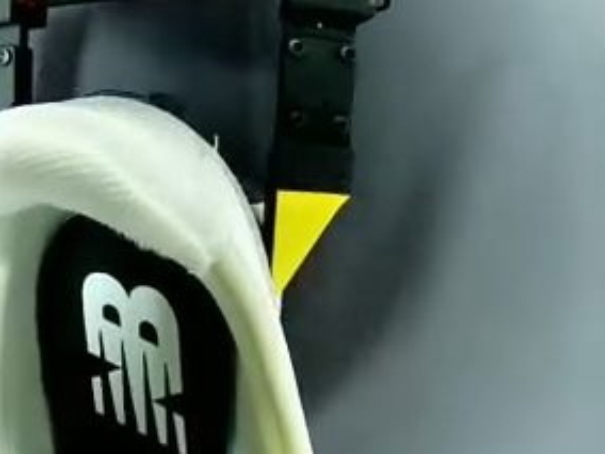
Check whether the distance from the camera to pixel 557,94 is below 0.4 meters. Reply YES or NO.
YES.

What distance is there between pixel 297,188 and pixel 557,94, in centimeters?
Around 17.6 centimeters, point to point.

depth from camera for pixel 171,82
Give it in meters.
It's about 0.167 meters away.

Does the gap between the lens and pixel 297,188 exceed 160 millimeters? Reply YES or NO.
NO.

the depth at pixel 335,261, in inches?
I'd estimate 6.8 inches.

